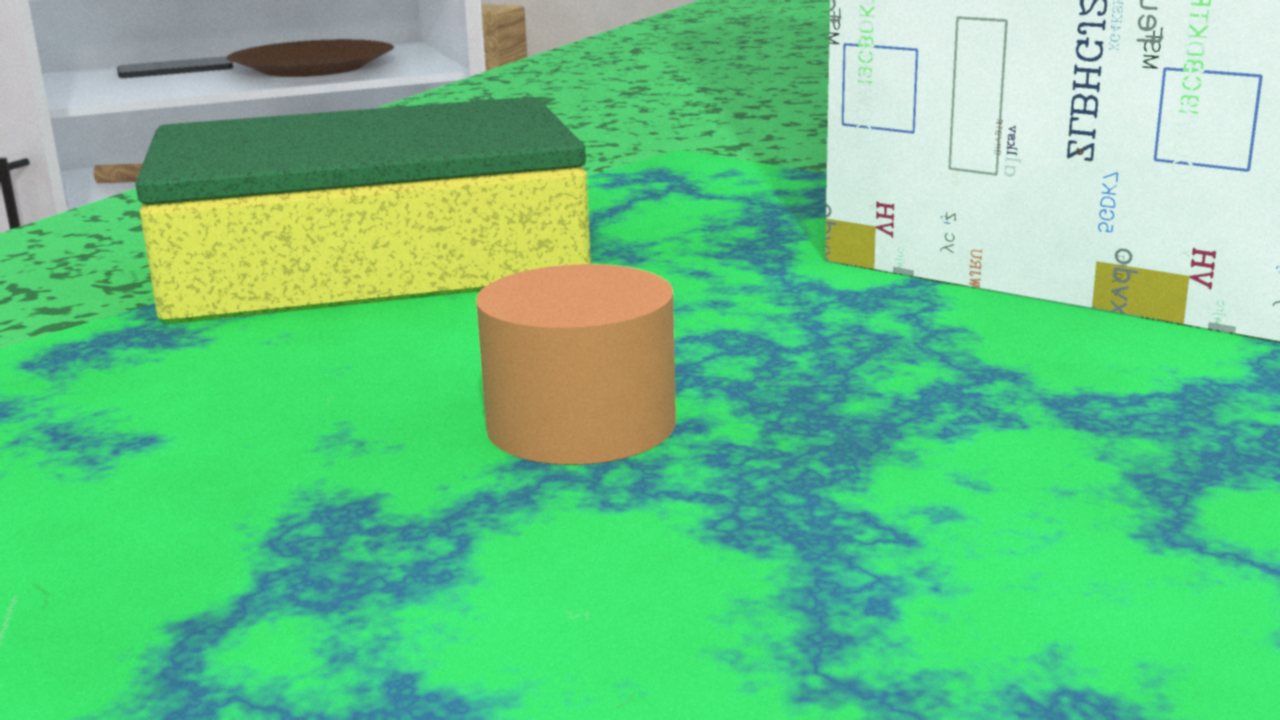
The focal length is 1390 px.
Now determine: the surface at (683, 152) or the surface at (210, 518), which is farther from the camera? Of the surface at (683, 152) and the surface at (210, 518), the more distant from the viewpoint is the surface at (683, 152).
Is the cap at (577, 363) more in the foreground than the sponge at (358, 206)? Yes.
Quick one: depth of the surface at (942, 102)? The z-distance from the camera to the surface at (942, 102) is 13.5 inches.
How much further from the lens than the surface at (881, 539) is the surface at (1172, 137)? The surface at (1172, 137) sits deeper in the scene than the surface at (881, 539), by 3.1 inches.
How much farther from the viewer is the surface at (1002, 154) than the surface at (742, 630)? The additional distance from the camera to the surface at (1002, 154), beyond the surface at (742, 630), is 5.0 inches.
